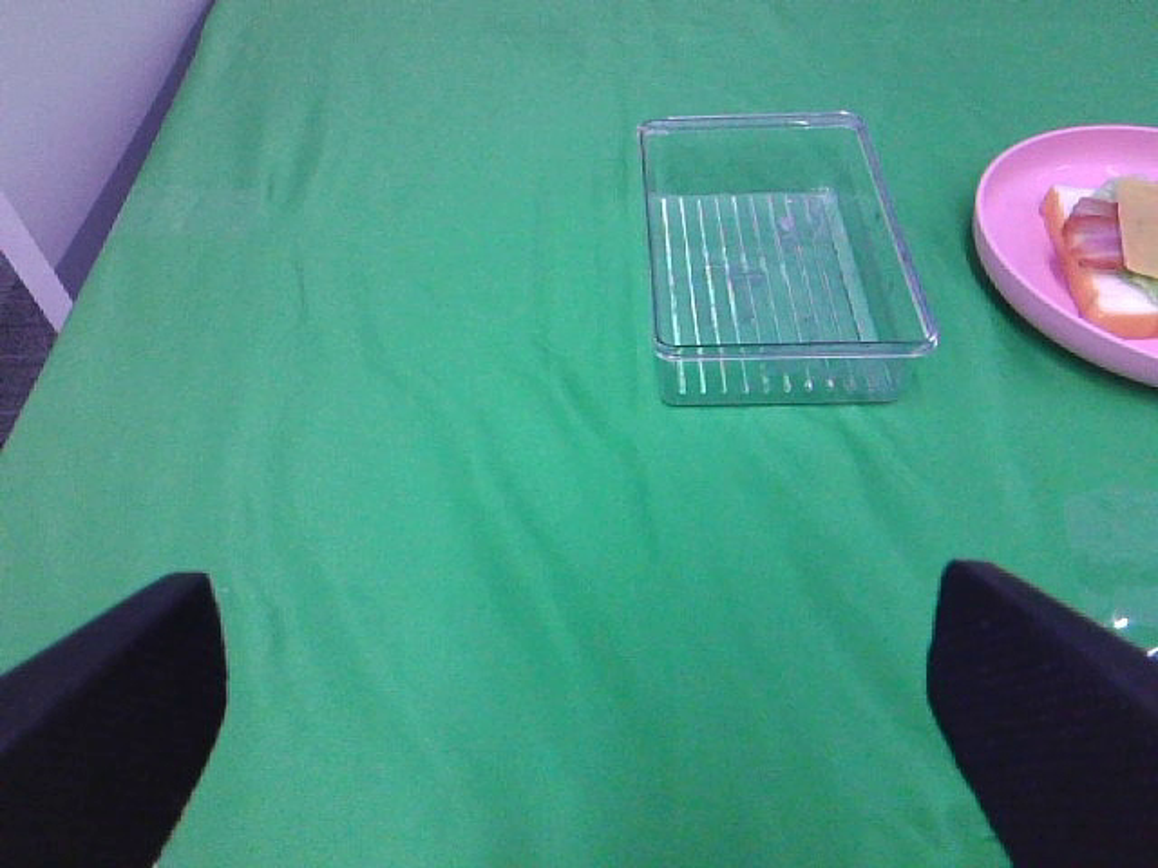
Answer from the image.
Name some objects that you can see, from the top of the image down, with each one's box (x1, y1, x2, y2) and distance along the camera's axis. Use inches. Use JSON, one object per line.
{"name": "pink plate", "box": [973, 125, 1158, 387], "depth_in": 20.6}
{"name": "sandwich", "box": [1040, 177, 1158, 338], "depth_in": 19.2}

